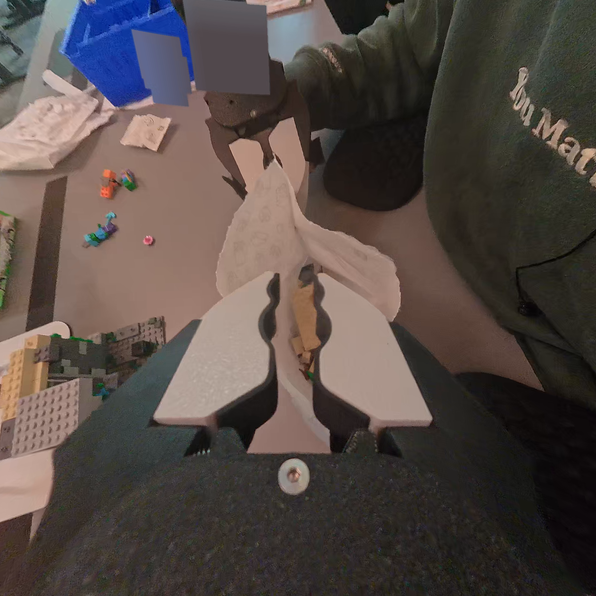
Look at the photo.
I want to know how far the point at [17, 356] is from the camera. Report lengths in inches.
10.2 in
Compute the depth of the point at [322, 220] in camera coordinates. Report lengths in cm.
35.1 cm
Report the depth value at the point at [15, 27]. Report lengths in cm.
259.0 cm
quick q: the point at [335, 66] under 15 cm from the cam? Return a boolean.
false
